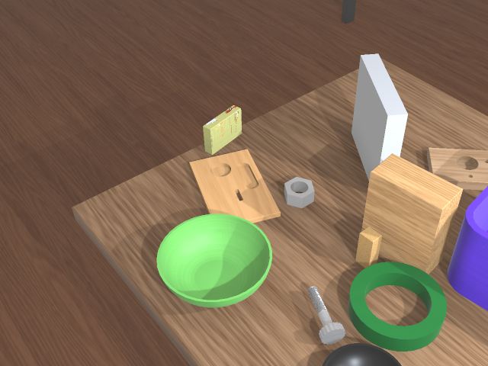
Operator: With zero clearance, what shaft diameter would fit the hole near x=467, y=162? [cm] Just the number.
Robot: 3.1
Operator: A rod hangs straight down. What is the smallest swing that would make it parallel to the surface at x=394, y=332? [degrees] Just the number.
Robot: 90
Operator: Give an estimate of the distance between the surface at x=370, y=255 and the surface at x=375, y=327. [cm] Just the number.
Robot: 10.1
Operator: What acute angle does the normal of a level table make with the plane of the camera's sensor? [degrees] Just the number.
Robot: 43
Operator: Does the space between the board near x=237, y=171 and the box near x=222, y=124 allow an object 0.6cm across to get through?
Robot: Yes
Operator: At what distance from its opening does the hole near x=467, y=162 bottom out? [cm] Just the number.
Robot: 1.4
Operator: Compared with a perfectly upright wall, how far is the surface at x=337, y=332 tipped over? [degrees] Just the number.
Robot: 2
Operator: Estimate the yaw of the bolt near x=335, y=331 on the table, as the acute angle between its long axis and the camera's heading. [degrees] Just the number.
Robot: 14
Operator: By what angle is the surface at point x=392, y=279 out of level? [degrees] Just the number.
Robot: 90
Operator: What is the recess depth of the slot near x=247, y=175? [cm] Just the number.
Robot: 0.6
